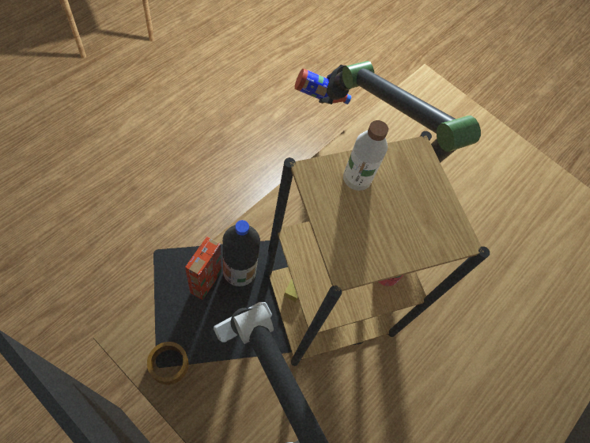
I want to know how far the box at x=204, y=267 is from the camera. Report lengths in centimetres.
roughly 120 cm
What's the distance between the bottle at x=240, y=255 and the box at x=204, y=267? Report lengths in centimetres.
roughly 10 cm
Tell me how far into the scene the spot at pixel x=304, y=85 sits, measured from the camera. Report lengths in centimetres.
roughly 158 cm
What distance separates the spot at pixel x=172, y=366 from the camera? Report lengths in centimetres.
roughly 127 cm
